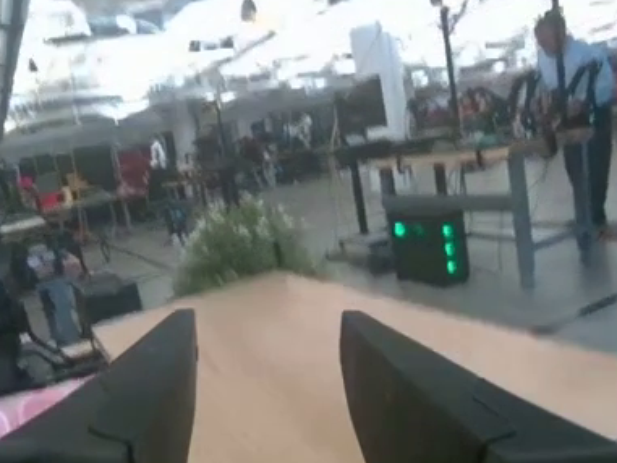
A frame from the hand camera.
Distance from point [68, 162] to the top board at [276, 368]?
Roughly 4.24 m
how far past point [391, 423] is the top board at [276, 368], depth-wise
Roughly 0.22 m
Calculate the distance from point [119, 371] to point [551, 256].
Roughly 3.60 m
